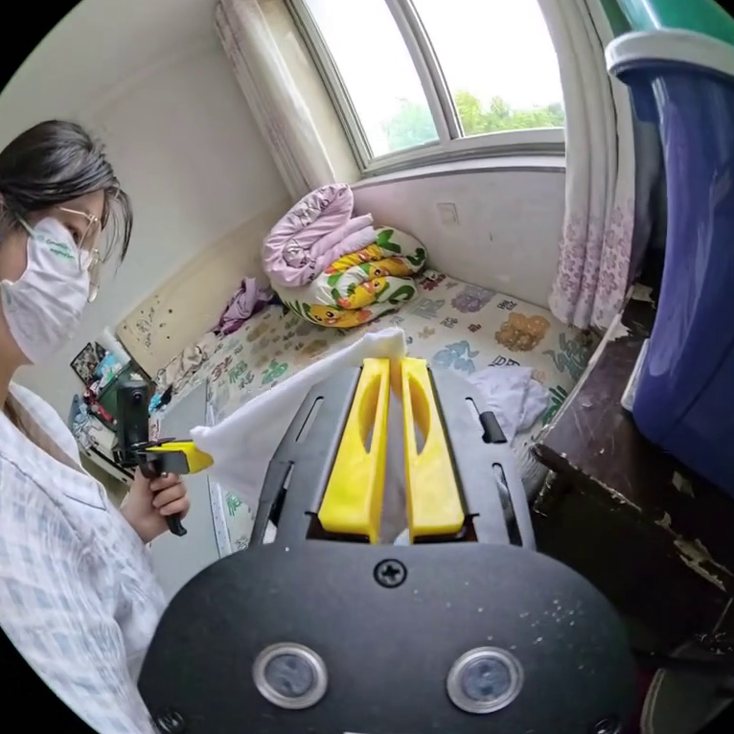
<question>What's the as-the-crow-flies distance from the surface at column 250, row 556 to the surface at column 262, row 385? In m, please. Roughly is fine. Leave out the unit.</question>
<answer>1.5</answer>
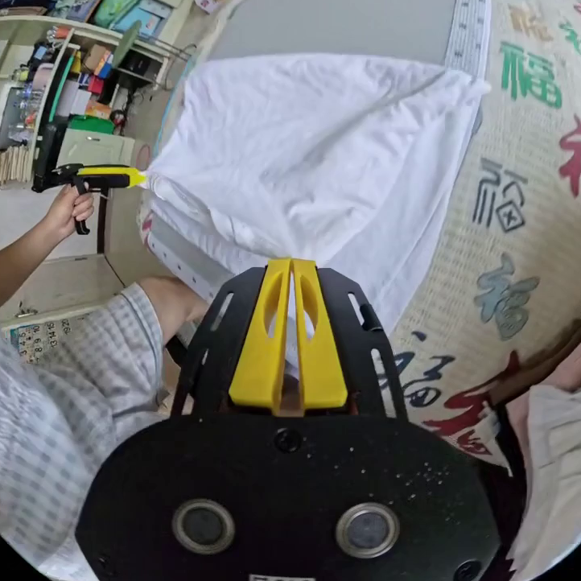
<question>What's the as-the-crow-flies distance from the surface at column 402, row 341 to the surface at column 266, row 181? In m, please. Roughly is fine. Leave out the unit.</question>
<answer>0.3</answer>
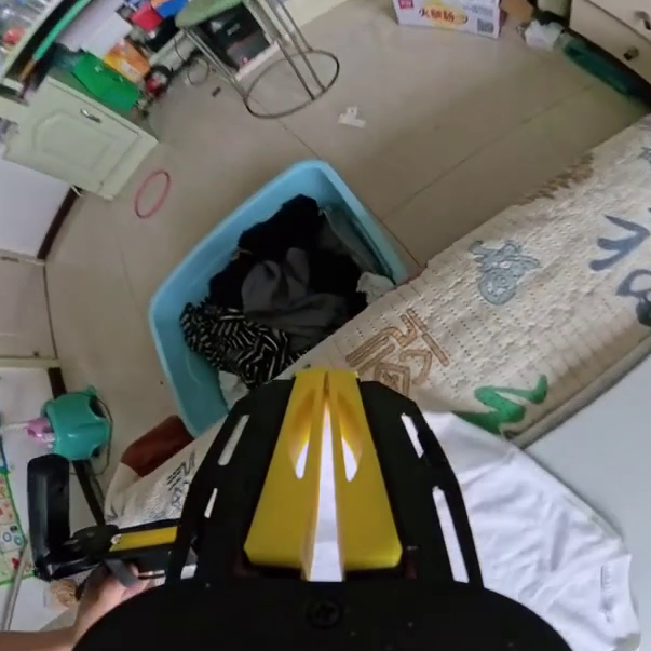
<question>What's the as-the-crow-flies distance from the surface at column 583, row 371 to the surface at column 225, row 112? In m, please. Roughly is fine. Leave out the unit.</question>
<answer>1.8</answer>
